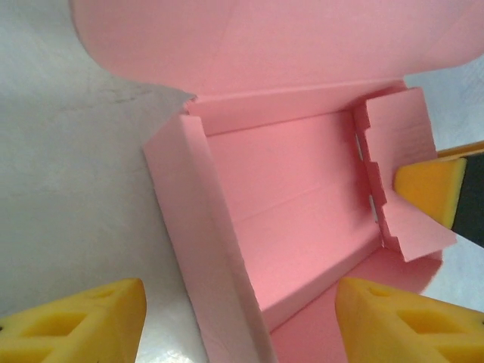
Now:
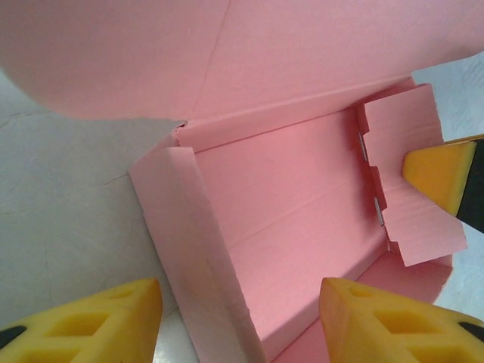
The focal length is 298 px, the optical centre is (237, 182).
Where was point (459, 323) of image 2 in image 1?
on the gripper
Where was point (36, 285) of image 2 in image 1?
[73, 253]
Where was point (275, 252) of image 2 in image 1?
[280, 243]
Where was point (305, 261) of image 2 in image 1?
[308, 253]
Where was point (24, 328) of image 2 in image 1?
on the gripper
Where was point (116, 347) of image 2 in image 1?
on the gripper
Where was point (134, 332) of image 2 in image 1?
on the gripper
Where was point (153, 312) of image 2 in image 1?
on the gripper
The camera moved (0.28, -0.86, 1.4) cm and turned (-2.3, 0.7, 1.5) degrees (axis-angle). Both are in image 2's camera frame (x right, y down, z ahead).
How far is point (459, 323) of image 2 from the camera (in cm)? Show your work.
In image 1: it moves with the camera, so can't triangulate
Depth: about 6.2 cm
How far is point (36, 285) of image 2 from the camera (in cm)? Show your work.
In image 1: (73, 253)
Lens distortion: small
Corrected for the turn = (73, 253) rotated by (2.3, -0.7, -1.5) degrees = (71, 245)
Parallax in y = 245 - 285 = -40 px
Pixels from centre = 245 - 182 = 63 px
Depth = (focal length * move down - pixels from centre * move ahead) / parallax = (298 * (-0.86) - 63 * 1.4) / (-40) = (-256.28 - 88.2) / (-40) = -344.48 / (-40) = 8.6 cm
